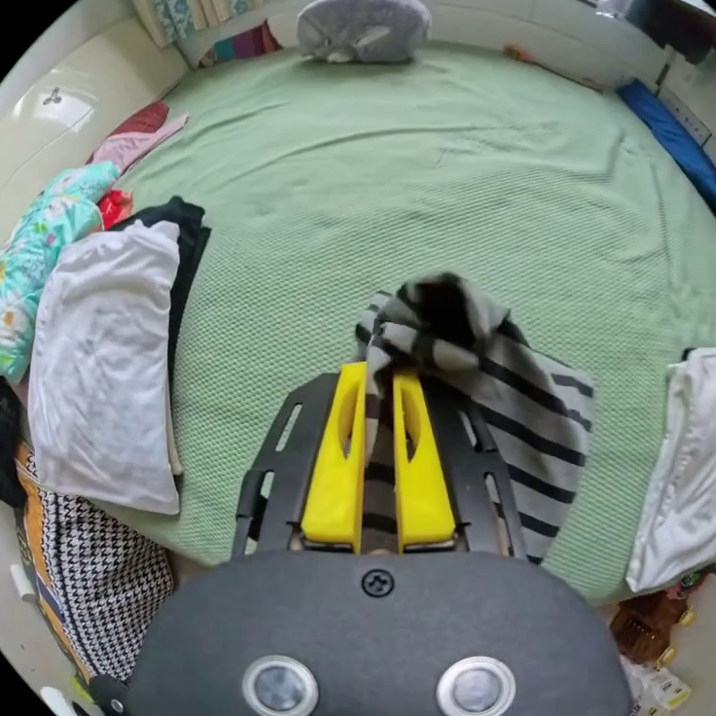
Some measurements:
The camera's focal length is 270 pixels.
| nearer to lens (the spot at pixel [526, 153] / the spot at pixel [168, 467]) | the spot at pixel [168, 467] |
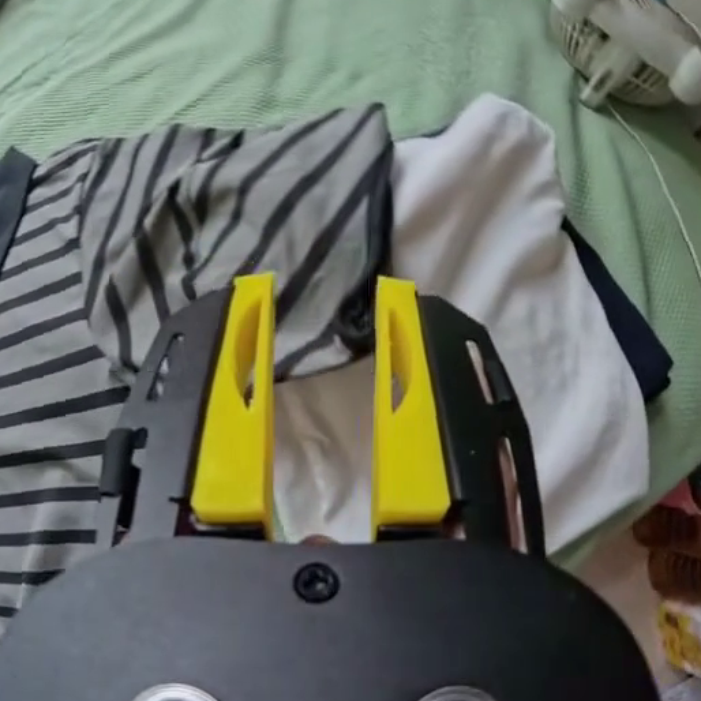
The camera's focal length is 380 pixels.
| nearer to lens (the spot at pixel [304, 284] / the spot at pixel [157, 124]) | the spot at pixel [304, 284] |
